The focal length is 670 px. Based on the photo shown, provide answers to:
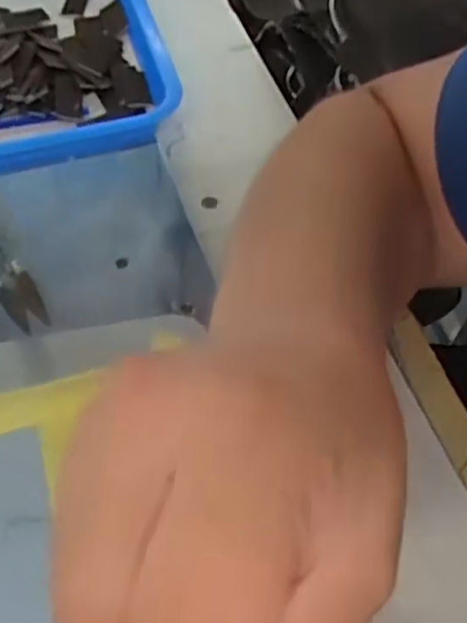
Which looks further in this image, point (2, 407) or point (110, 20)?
point (110, 20)

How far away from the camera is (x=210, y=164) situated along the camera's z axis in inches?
19.92

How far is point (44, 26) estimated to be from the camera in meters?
0.59

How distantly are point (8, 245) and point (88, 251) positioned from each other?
0.05 meters

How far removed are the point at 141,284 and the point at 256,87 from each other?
0.749 feet

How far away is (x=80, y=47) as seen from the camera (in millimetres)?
547

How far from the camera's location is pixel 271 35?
1.869 feet

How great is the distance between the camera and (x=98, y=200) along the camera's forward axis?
1.452 ft

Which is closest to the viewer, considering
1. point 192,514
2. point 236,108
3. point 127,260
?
point 192,514

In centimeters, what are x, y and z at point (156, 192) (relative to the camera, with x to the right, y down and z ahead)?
(-5.3, -8.0, 45.9)

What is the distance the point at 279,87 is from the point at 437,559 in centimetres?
38.5

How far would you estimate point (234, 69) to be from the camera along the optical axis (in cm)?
56.9

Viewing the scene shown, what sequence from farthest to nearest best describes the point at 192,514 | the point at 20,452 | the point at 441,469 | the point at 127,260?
the point at 127,260
the point at 441,469
the point at 20,452
the point at 192,514

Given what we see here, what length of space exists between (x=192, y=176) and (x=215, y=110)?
7.6 centimetres

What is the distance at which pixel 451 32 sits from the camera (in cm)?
49.6

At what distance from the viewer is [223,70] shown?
0.56 m

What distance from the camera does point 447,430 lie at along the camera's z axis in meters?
0.39

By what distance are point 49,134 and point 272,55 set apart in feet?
0.68

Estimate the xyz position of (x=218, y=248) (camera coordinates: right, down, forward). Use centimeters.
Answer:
(-1.0, -4.1, 44.7)

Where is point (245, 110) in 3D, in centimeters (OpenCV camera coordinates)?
(0.8, -15.6, 53.9)

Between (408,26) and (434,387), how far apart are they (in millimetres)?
260

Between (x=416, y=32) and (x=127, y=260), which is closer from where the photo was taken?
(x=127, y=260)

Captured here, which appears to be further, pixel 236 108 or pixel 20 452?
pixel 236 108
